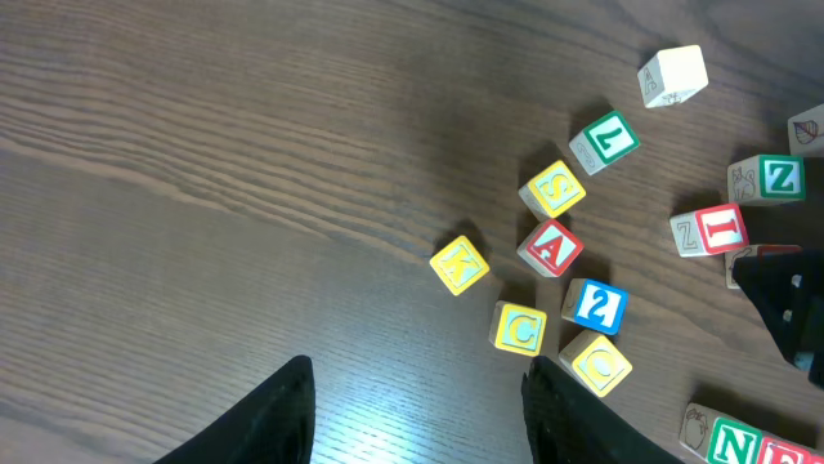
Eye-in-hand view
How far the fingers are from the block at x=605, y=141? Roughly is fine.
I'd put it at 25 centimetres.
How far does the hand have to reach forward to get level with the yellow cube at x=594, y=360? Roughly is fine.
Around 14 centimetres to go.
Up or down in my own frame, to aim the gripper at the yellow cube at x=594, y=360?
Go down.
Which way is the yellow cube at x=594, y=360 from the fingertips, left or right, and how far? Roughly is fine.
Estimate: 12 centimetres to the right.
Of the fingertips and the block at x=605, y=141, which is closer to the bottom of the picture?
The fingertips are closer to the bottom edge than the block at x=605, y=141.
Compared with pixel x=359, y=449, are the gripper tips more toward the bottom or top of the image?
The gripper tips are closer to the top edge than pixel x=359, y=449.
